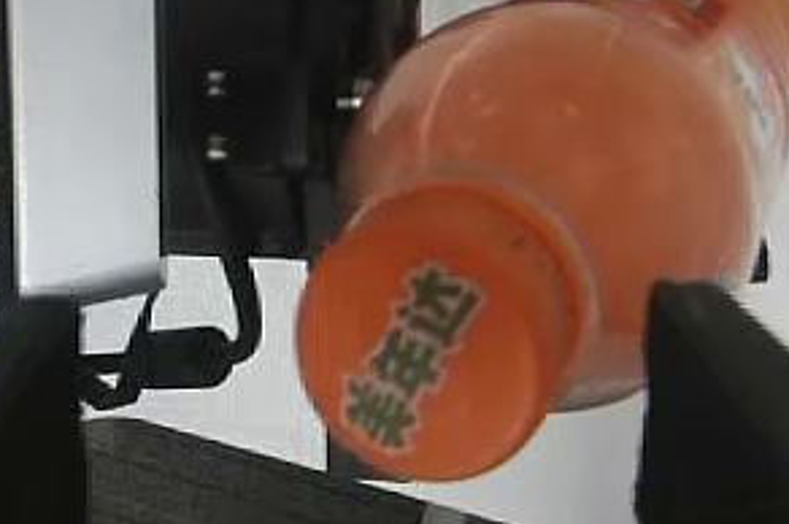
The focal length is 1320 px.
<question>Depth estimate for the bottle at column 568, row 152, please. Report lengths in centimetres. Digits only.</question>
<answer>16.7</answer>
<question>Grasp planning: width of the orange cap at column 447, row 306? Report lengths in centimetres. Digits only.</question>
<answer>2.9</answer>
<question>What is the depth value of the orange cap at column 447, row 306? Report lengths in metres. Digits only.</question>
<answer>0.138</answer>
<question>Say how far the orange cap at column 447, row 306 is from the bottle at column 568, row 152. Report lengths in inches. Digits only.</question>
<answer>1.5</answer>
